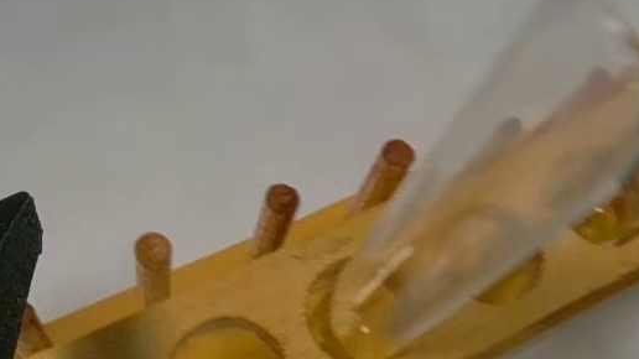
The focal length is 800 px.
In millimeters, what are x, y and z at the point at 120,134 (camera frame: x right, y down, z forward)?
(-64, -14, 256)

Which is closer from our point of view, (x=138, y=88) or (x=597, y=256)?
(x=597, y=256)

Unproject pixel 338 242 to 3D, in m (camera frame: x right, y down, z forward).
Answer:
(0.004, 0.012, 0.155)

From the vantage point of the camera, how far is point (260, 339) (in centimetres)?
14.9

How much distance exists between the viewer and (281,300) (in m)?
0.149

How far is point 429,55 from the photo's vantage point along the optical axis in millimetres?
290

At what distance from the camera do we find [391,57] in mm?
286

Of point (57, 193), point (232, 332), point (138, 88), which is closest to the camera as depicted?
point (232, 332)

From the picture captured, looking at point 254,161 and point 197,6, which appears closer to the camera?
point 254,161

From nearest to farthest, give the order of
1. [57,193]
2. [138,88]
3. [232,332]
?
[232,332] → [57,193] → [138,88]

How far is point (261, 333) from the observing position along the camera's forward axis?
147 mm

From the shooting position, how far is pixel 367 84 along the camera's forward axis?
28.0cm

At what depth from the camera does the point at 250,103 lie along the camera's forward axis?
0.882 ft

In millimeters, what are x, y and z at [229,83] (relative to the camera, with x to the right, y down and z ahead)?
(-30, -32, 271)

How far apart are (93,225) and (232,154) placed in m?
0.050

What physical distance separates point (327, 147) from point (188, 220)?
0.053m

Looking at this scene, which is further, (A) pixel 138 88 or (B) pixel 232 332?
(A) pixel 138 88

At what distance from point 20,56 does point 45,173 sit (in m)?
0.044

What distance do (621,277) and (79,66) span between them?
0.182m

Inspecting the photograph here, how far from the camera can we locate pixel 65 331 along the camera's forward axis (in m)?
0.211

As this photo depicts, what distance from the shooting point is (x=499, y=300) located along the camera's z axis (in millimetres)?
156

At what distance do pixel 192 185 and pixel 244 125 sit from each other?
28 millimetres
